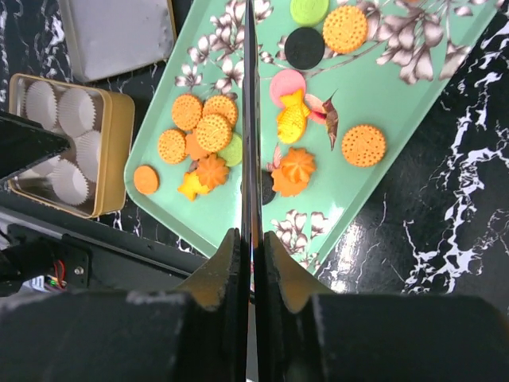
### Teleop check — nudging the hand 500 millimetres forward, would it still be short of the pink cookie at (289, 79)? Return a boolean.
False

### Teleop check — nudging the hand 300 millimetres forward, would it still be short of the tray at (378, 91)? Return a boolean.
False

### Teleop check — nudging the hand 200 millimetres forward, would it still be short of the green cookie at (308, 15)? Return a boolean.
True

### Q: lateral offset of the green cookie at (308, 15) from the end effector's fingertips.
60 millimetres right or so.

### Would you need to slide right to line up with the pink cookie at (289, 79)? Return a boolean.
True

